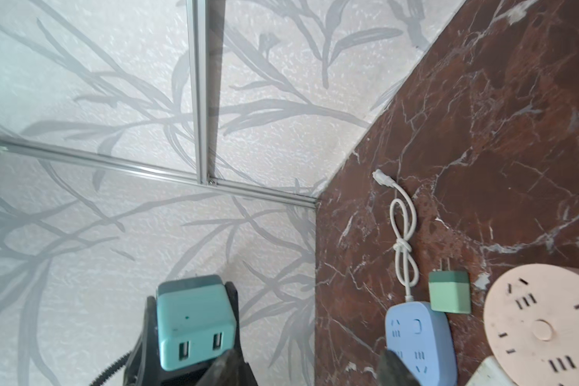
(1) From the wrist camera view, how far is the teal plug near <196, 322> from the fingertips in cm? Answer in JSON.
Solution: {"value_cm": 7.8}
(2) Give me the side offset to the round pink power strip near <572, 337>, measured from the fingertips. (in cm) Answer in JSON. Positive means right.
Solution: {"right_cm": 20.1}
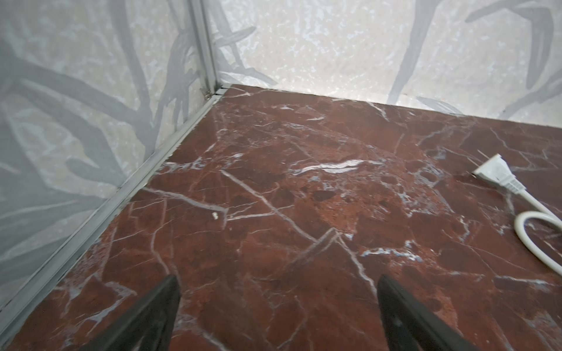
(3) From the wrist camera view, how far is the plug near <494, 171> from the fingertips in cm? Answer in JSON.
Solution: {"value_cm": 30.2}
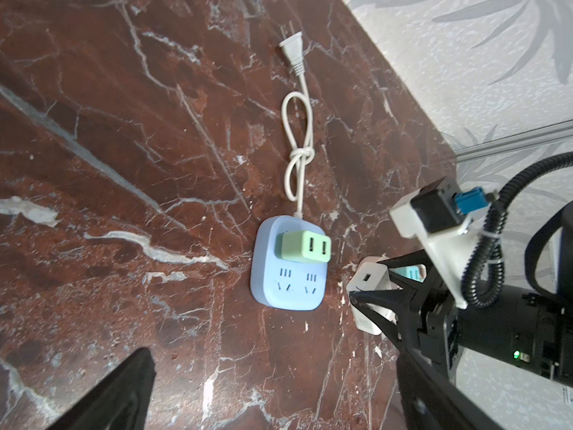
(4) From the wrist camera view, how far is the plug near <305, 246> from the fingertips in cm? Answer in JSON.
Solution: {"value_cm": 15.0}
